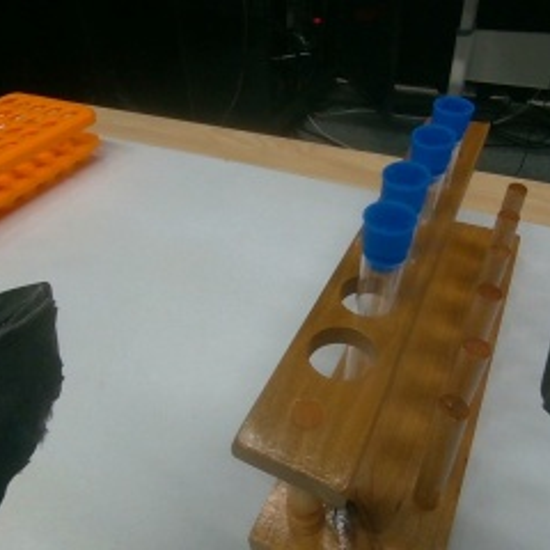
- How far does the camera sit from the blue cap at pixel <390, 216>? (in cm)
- Relative to the camera, the blue cap at pixel <390, 216> sits at a depth of 15.7 centimeters.
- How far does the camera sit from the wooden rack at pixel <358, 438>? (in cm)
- Relative to the camera, the wooden rack at pixel <358, 438> sits at a depth of 14.1 centimeters.
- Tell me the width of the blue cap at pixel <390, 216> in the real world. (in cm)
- Measured across, the blue cap at pixel <390, 216> comes to 1.4 centimeters.
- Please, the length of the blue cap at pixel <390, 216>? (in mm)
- The longest visible dimension of the blue cap at pixel <390, 216> is 21 millimeters.
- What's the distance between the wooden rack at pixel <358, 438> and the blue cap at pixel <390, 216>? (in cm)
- The Euclidean distance from the wooden rack at pixel <358, 438> to the blue cap at pixel <390, 216> measures 6.8 centimeters.
